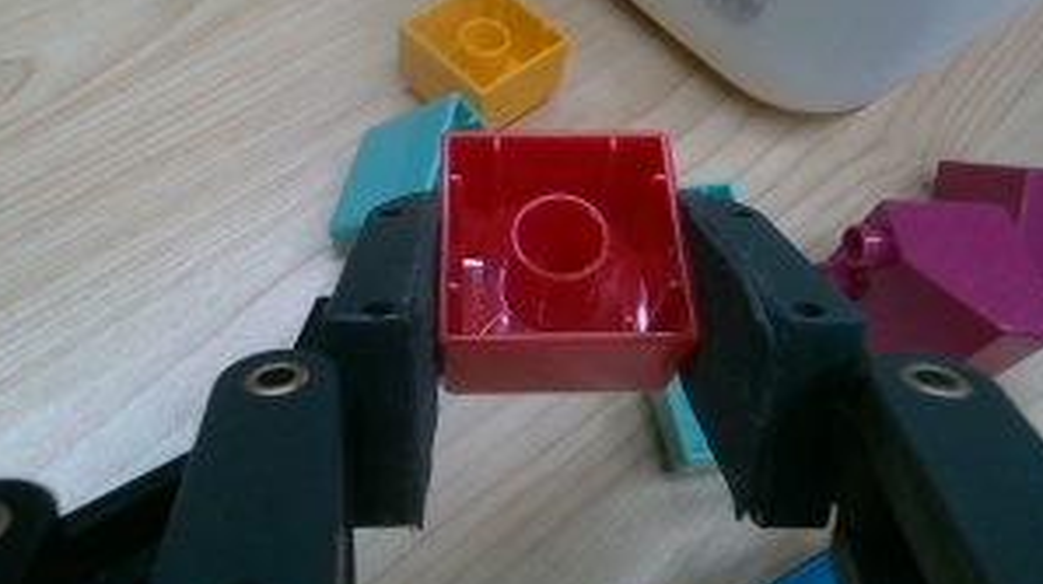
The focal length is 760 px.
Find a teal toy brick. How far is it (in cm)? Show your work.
Location: (397, 159)
Opposite edges: (337, 205), (472, 105)
Apparent size = sqrt((472 - 337)**2 + (205 - 105)**2) = 168 px
Physical size ~ 3.7 cm
Distance = focal length * physical size / apparent size = 760 * 3.7 / 168 = 16.7 cm
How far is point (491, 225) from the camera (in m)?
0.117
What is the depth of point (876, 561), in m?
0.067
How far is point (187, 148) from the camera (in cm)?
19.0
